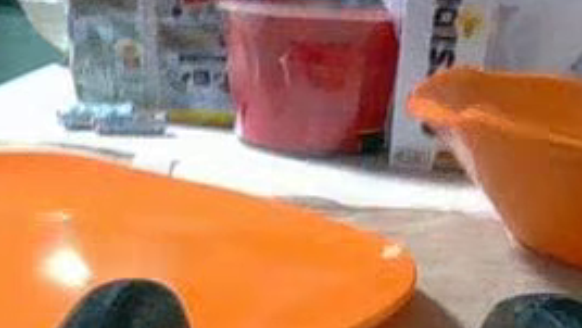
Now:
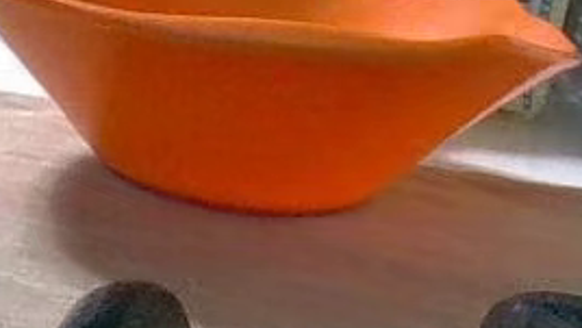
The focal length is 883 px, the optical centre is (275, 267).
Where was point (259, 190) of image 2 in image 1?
out of view
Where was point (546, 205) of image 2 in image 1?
out of view
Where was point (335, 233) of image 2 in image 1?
out of view
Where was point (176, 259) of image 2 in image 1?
out of view
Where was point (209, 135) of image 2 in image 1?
out of view
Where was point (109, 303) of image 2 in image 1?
on the gripper
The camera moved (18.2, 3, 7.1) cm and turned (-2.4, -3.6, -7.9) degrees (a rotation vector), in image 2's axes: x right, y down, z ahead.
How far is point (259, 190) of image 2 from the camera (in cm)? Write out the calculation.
Match in image 1: out of view, so can't triangulate
Estimated depth: about 23.2 cm
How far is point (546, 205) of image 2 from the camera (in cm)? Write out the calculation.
Match in image 1: out of view, so can't triangulate
Estimated depth: about 29.3 cm
